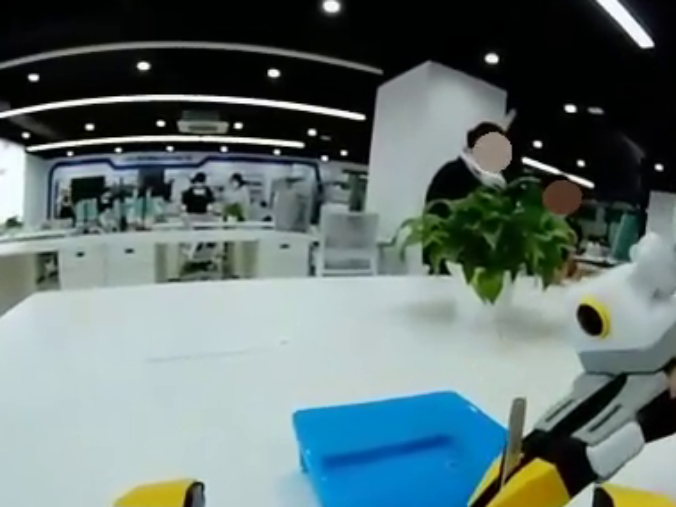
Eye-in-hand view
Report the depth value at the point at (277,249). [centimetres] 280.0 centimetres
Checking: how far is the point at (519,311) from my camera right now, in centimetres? 92.2 centimetres
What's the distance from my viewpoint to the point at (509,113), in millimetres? 3387 millimetres
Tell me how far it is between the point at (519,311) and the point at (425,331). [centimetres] 37.2 centimetres
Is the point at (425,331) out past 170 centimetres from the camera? No
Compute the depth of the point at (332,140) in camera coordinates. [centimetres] 505.5 centimetres
